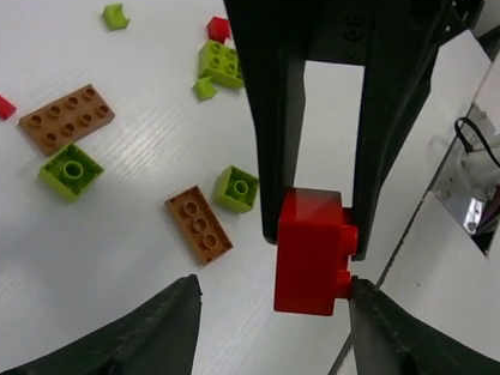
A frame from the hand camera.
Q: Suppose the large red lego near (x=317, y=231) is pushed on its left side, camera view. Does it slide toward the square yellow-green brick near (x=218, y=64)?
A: no
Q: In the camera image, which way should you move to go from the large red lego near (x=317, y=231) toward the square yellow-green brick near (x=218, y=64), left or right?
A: left
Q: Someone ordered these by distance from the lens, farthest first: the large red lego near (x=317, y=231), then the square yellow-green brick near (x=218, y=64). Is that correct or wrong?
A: wrong
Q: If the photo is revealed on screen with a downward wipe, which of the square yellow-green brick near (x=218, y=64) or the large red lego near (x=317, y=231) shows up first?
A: the square yellow-green brick
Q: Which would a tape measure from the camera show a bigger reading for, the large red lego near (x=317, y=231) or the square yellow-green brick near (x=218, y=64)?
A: the square yellow-green brick
